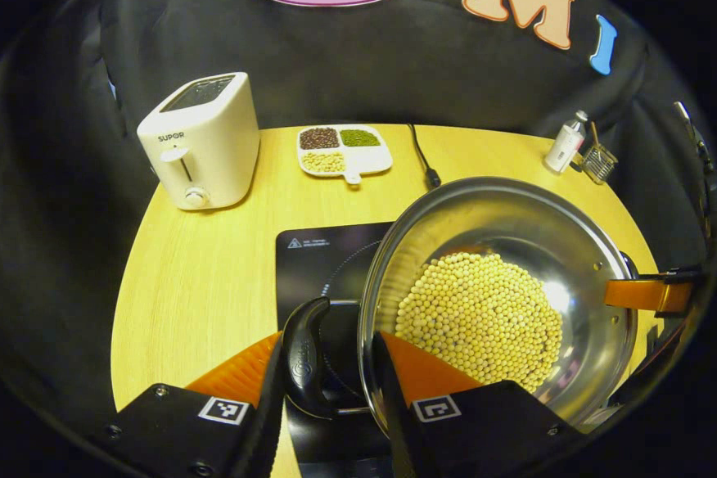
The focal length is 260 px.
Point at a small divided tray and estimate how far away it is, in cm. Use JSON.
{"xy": [365, 159], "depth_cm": 41.6}
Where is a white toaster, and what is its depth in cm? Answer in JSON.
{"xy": [197, 133], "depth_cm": 23.7}
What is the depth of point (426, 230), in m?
0.185
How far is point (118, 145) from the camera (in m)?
0.388
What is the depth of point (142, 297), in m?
0.242
